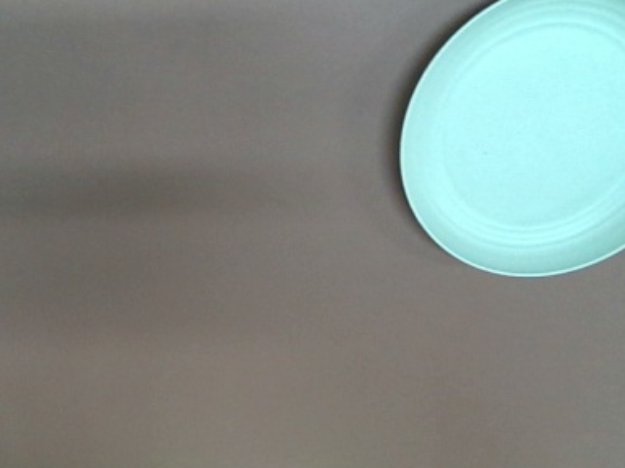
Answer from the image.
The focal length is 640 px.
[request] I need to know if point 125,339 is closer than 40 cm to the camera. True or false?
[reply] False
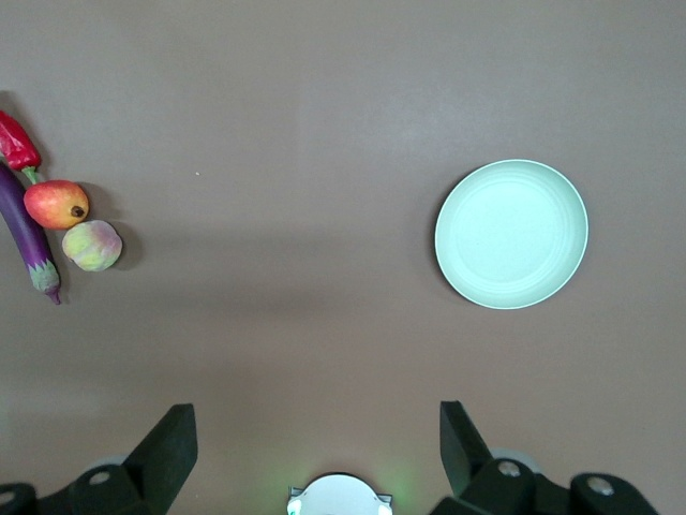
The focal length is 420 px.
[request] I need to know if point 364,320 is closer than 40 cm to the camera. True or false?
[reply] False
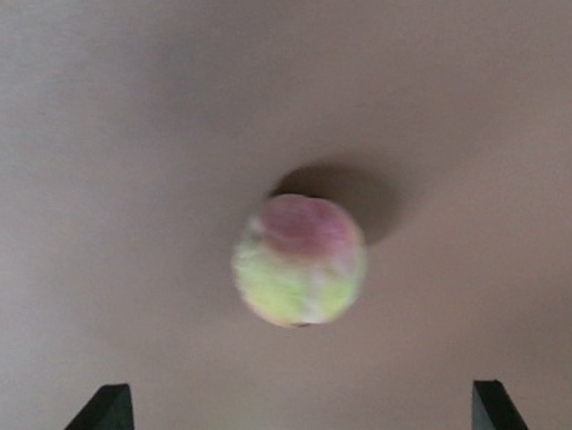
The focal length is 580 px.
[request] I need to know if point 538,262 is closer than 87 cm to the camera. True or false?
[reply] True
